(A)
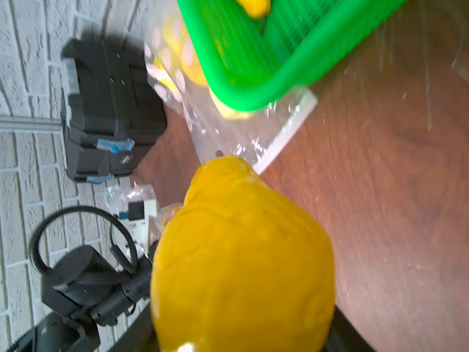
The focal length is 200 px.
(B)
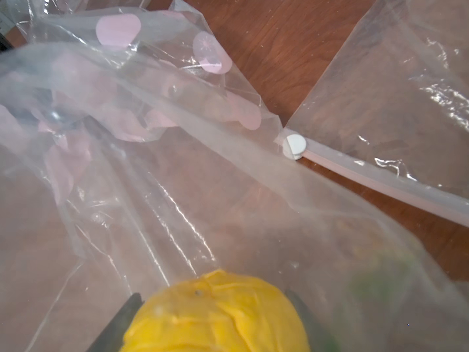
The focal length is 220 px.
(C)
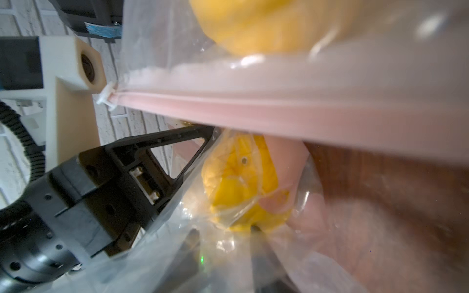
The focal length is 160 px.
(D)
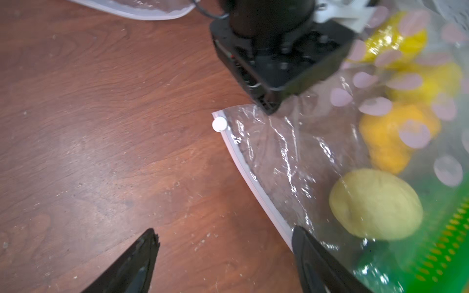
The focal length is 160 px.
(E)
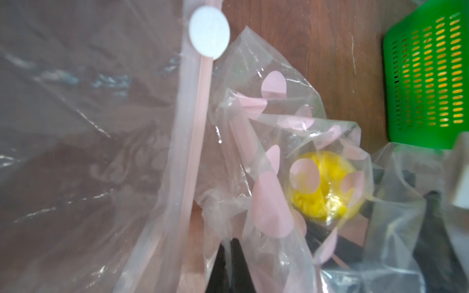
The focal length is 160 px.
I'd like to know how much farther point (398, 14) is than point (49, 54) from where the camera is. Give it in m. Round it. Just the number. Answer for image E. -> 0.21
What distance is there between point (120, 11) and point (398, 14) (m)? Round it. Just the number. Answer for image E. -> 0.45
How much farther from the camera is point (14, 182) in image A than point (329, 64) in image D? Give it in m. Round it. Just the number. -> 0.54
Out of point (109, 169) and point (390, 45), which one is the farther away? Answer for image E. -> point (390, 45)
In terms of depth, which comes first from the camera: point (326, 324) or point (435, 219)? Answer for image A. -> point (326, 324)
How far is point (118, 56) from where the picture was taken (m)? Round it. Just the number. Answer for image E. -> 0.11
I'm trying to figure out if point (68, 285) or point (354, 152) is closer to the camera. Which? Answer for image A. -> point (354, 152)
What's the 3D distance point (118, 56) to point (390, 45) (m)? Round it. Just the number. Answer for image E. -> 0.38
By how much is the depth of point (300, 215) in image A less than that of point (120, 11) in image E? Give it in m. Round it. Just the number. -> 0.04
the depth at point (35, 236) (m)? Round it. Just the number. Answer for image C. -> 0.09
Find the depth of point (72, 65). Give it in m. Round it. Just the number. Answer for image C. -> 0.11
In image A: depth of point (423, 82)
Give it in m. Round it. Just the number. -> 0.15
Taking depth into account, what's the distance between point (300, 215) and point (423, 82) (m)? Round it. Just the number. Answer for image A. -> 0.17
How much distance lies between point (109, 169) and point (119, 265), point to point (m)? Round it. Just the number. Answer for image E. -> 0.06
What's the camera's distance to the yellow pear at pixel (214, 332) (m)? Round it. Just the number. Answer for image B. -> 0.06
